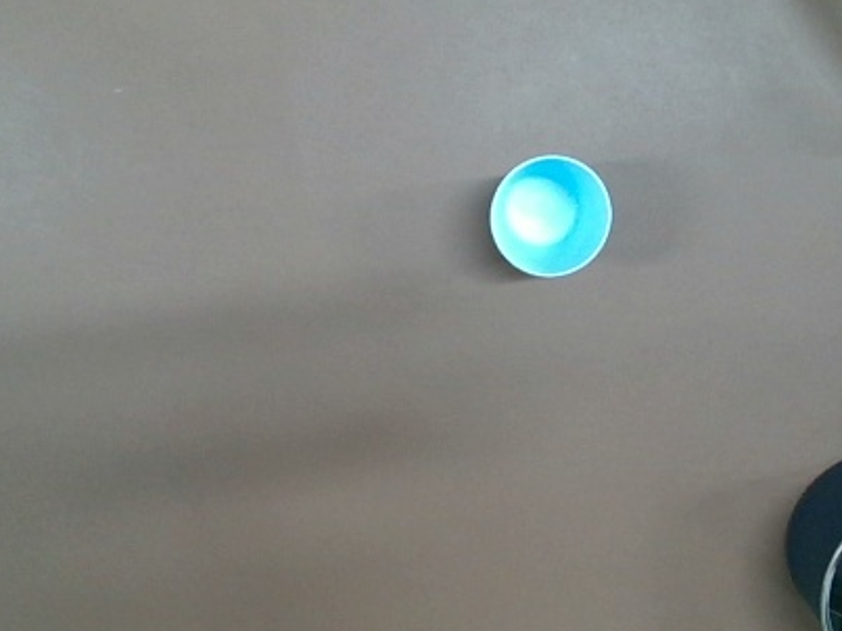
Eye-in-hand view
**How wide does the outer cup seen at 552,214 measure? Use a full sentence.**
In reality, the outer cup seen at 552,214 is 81 mm wide.

